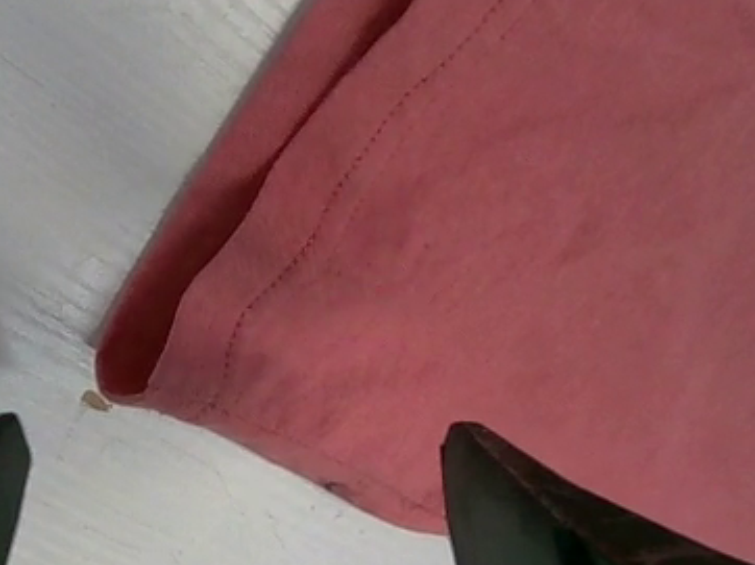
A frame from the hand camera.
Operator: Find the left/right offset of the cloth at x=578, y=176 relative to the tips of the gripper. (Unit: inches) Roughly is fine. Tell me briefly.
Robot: Probably 3 inches to the right.
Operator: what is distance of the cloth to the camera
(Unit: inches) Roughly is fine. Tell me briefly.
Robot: Roughly 7 inches.
